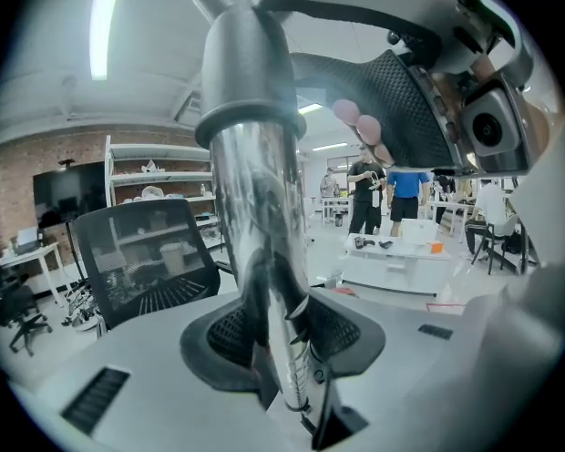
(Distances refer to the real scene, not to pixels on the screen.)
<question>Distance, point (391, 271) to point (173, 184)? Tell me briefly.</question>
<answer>3.75 meters or so.</answer>
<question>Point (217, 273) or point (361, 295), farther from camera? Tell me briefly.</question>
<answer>That would be point (361, 295).</answer>
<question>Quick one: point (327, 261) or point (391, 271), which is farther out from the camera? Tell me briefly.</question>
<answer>point (327, 261)</answer>
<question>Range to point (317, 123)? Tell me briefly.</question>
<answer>Roughly 3.51 meters from the viewpoint.</answer>
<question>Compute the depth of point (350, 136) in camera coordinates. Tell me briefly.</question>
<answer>Close to 4.16 meters.</answer>
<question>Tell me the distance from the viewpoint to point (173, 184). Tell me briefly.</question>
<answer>The camera is 2.31 meters from point (173, 184).</answer>
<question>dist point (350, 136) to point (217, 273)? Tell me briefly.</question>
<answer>Approximately 5.68 meters.</answer>
